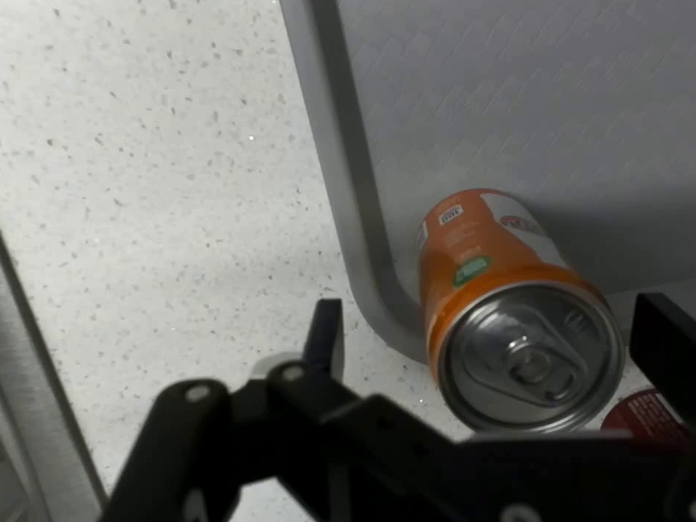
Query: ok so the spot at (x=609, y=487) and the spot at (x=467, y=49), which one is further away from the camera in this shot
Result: The spot at (x=467, y=49)
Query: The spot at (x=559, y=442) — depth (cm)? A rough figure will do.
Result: 10 cm
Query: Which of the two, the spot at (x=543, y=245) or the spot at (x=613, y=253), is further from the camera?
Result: The spot at (x=613, y=253)
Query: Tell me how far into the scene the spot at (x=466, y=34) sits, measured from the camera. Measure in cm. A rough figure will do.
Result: 22 cm
